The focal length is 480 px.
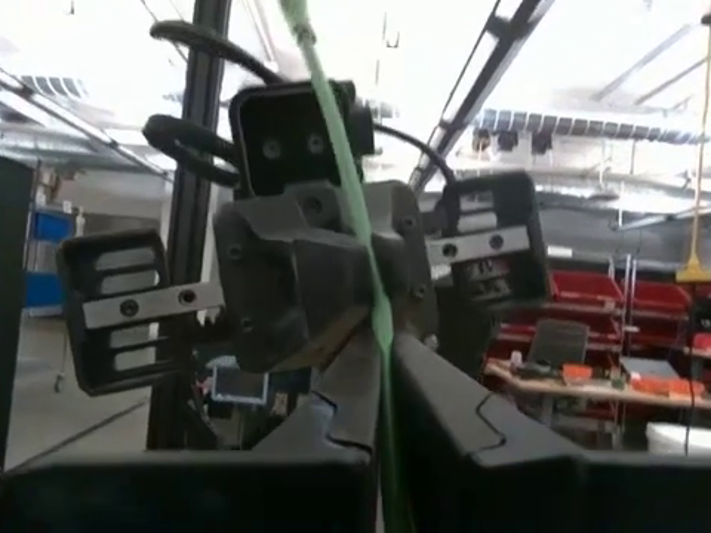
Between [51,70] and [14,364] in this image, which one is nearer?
[14,364]

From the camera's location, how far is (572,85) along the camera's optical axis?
150.27 inches

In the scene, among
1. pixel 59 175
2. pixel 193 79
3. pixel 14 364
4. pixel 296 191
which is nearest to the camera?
pixel 296 191

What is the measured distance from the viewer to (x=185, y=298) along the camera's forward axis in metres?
0.173

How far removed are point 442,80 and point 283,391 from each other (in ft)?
8.303

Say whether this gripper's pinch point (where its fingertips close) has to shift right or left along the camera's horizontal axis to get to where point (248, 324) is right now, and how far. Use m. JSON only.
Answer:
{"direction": "left", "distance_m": 0.041}

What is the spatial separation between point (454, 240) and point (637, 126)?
4526mm

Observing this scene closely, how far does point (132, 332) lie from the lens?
0.173 meters

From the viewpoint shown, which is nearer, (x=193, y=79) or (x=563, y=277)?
(x=193, y=79)

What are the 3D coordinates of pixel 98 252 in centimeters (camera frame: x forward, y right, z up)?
(16.9, -9.3, 0.5)

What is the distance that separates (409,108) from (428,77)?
1.085 ft

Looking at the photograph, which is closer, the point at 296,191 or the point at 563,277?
the point at 296,191

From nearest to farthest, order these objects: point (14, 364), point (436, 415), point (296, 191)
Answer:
point (436, 415) < point (296, 191) < point (14, 364)

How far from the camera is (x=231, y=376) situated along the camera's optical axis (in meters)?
2.565

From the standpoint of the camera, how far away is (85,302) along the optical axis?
16.5cm

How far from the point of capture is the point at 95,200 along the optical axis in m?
4.262

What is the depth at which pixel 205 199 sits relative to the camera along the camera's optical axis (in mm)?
563

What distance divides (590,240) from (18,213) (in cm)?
457.4

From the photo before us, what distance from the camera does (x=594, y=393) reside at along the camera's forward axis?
2.844m

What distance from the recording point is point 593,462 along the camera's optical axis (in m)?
0.036

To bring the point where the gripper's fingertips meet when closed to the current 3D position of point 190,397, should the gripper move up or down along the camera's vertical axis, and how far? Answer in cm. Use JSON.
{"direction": "down", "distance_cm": 13.6}

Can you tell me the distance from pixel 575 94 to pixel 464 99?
173.9 centimetres

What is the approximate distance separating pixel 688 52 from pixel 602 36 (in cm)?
65.2

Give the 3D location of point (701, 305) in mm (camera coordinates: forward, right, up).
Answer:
(4001, 2831, -323)

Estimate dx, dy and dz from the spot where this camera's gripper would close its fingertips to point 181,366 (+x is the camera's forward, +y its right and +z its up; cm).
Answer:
(6.8, -7.2, -1.9)

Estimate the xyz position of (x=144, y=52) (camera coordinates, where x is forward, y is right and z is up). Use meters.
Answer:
(3.565, -1.608, 1.627)

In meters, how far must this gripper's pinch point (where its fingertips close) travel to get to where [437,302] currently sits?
0.093
